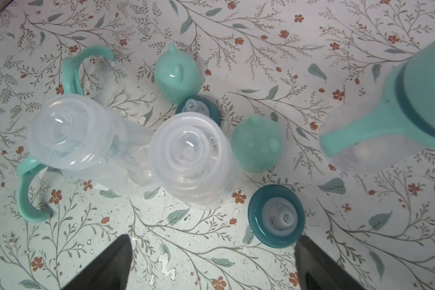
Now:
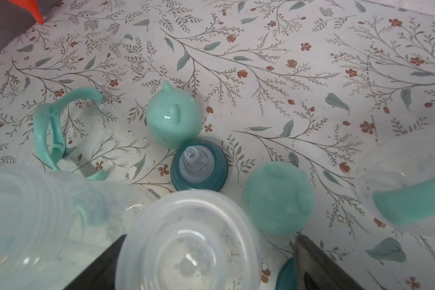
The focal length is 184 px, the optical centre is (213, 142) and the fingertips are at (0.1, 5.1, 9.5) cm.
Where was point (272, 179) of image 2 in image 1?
[252, 127]
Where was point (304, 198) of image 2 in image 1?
[274, 141]
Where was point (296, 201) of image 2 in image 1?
[268, 143]
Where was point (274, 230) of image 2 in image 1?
[251, 166]
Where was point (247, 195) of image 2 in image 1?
[233, 140]
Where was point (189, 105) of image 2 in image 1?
[191, 66]
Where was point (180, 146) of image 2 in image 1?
[182, 102]
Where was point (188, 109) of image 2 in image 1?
[189, 70]
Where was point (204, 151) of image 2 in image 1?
[202, 106]
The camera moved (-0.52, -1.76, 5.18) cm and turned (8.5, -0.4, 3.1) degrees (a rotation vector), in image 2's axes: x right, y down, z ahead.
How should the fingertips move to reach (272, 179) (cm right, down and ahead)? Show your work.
In image 1: (252, 127)
Lens distortion: small, but non-square pixels can throw off triangulation
Depth by eye ~ 16.3 cm
Right of the camera ~ 5.2 cm
Down from the camera ~ 3.0 cm
From the fingertips = (right, down, depth) - fingertips = (5.2, 3.0, 16.3) - (0.1, 5.1, 9.5) = (5.1, -2.1, 6.8) cm
Would the fingertips close on that exact spot? no
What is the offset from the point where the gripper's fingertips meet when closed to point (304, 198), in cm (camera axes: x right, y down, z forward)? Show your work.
In image 1: (274, 141)
Lens distortion: small, but non-square pixels can throw off triangulation
Depth by eye ~ 15.5 cm
Right of the camera ~ 7.7 cm
Down from the camera ~ 4.4 cm
From the fingertips = (right, down, depth) - fingertips = (7.7, 4.4, 15.5) - (0.1, 5.1, 9.5) = (7.6, -0.7, 6.0) cm
Would the fingertips close on that exact spot? no
